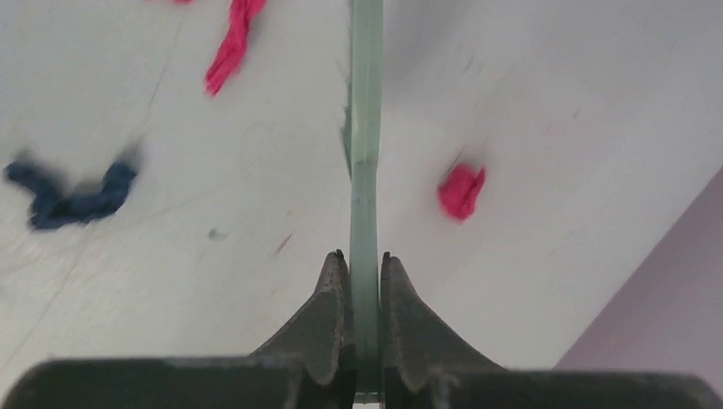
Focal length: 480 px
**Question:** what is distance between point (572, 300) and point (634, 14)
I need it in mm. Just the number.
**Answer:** 256

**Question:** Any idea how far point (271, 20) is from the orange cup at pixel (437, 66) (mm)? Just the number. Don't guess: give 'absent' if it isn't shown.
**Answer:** absent

